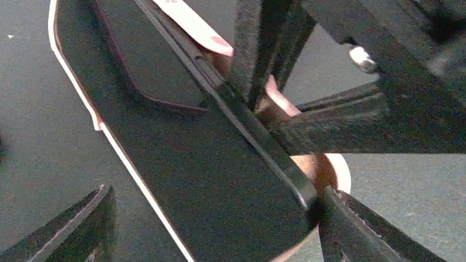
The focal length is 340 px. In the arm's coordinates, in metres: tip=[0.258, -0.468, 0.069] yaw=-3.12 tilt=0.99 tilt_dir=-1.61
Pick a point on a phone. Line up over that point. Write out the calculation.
Phone: pixel (235, 203)
Where the gripper would land: (213, 218)
Offset right in the image: about 0.006 m
Offset up in the image: about 0.003 m
Image right, in the arm's axes = (cos(yaw), sin(yaw)) = (cos(-3.12), sin(-3.12)) = (-1.000, -0.022)
Image up, in the arm's axes = (-sin(yaw), cos(yaw)) = (0.022, -1.000)
Move = offset right * image right + offset up * image up = 0.006 * (-1.000, -0.022) + 0.003 * (0.022, -1.000) = (-0.006, -0.003) m
Target = tip + move = (0.258, -0.468) + (-0.006, -0.003) = (0.252, -0.471) m
Length of the move = sqrt((-0.006)^2 + (-0.003)^2) = 0.007 m
Lined up before the move (within 0.02 m)? 0.007 < 0.02, so yes
